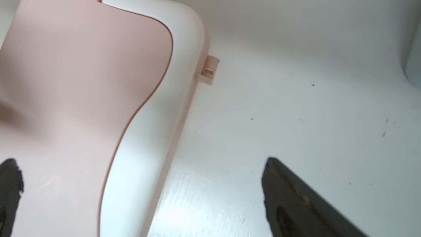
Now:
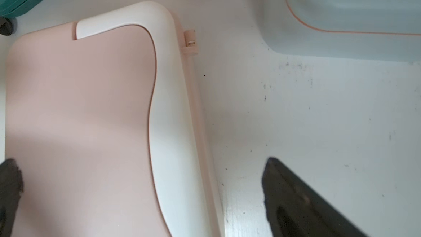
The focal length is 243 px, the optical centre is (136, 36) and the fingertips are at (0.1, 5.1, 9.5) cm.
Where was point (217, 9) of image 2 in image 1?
[350, 15]
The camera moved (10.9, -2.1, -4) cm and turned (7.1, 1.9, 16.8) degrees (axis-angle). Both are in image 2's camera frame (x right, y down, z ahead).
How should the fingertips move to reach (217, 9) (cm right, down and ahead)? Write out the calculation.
In image 1: (350, 15)
Lens distortion: small
Without the rotation = (350, 15) rotated by (-7.1, -1.9, -16.8) degrees = (322, -12)
Shift in x = 322 - 217 = 105 px
Pixels from centre = 322 - 136 = 186 px
Depth = (focal length * move right - pixels from centre * move ahead) / shift = (243 * 10.9 - 186 * (-4)) / 105 = (2648.7 - (-744)) / 105 = 3392.7 / 105 = 32.3 cm
Right of the camera ≈ 10.8 cm
Down from the camera ≈ -3.4 cm
From the fingertips = (right, down, depth) - fingertips = (10.8, -3.4, 32.3) - (0.1, 5.1, 9.5) = (10.7, -8.5, 22.8) cm
Would the fingertips close on that exact spot? no
